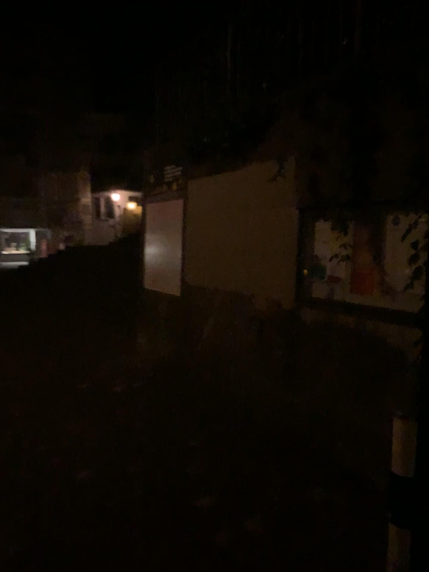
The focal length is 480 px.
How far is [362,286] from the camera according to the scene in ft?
8.87

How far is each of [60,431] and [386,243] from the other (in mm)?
2608

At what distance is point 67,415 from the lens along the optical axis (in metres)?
3.81

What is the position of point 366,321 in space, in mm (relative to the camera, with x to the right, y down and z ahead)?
(839, 231, 2643)

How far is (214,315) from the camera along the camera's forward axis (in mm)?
4062

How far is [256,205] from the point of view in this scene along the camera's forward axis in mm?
3518

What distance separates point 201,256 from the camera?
14.0 ft

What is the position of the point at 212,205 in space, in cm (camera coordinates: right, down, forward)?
(-1, -63, 409)

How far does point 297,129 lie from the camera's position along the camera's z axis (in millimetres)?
2906

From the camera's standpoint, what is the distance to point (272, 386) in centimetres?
337

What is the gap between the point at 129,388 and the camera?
440 centimetres

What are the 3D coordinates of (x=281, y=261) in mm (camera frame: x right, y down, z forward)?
(463, -125, 3285)

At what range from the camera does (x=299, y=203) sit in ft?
10.2

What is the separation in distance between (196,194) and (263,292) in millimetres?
1344
